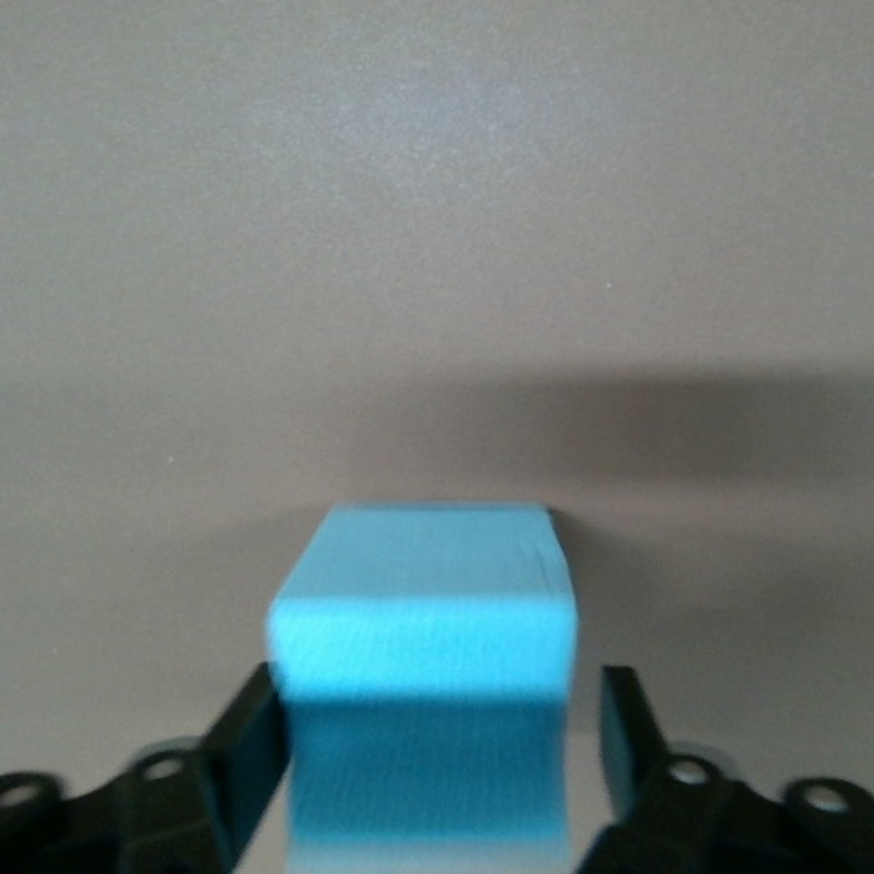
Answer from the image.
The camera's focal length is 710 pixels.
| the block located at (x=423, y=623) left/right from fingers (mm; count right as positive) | -5 |
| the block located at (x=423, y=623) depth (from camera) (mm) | 143 |
